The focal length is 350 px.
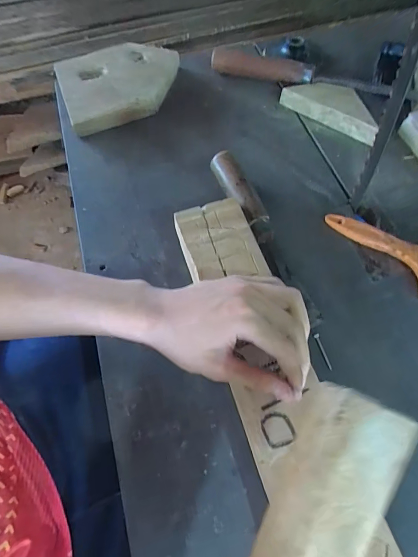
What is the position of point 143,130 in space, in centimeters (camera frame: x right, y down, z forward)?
(-9.2, -20.8, 49.6)

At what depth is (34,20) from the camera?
1.140 m

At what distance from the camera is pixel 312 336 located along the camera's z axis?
0.350 m

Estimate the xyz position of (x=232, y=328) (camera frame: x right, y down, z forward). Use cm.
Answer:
(1.7, 3.8, 26.2)

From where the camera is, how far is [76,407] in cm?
35.4

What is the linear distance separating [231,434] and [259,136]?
0.368 meters

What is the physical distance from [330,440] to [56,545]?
25.6 centimetres

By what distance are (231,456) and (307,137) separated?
0.403m

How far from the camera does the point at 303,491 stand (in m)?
0.192

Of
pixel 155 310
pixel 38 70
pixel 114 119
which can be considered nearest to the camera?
pixel 155 310

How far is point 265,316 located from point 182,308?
0.066 m

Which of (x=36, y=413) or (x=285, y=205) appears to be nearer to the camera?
(x=36, y=413)

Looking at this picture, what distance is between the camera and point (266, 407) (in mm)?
291

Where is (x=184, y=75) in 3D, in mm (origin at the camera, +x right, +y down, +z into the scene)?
(-36, -300, 521)

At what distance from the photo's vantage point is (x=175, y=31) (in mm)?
1151

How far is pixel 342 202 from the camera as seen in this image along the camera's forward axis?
423 mm

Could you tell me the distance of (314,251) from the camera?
15.61 inches

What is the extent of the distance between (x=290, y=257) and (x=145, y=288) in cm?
17.1

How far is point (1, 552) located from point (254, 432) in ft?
0.674

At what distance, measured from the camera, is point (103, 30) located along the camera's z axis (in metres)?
1.175

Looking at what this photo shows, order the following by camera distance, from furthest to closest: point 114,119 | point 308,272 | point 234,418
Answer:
1. point 114,119
2. point 308,272
3. point 234,418

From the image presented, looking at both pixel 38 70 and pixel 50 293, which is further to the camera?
pixel 38 70

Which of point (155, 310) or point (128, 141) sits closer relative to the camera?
point (155, 310)
